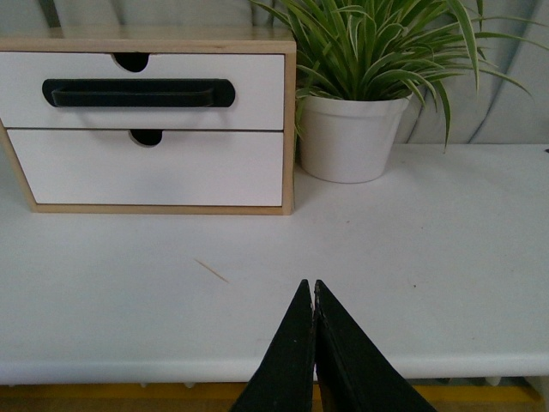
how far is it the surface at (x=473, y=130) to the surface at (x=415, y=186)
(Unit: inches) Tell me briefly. About 9.6 inches, straight-line.
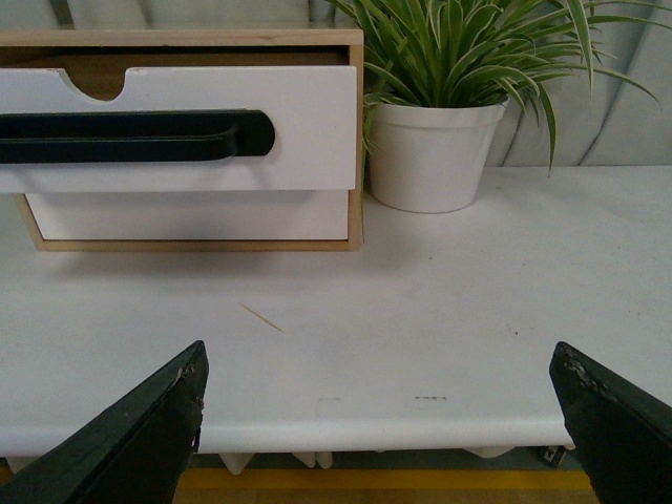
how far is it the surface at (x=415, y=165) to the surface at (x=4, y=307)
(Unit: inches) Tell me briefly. About 17.2 inches, straight-line.
